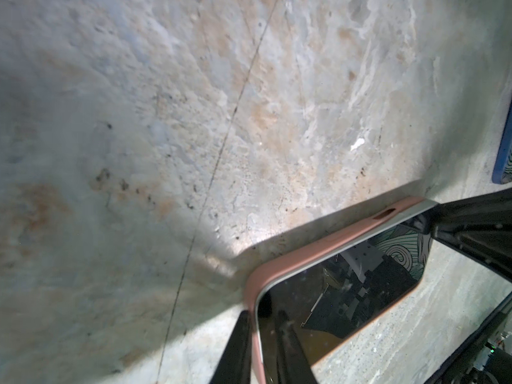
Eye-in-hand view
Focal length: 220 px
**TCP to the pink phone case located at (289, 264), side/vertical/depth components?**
0.5 in right, then 0.7 in up, then 0.6 in forward.

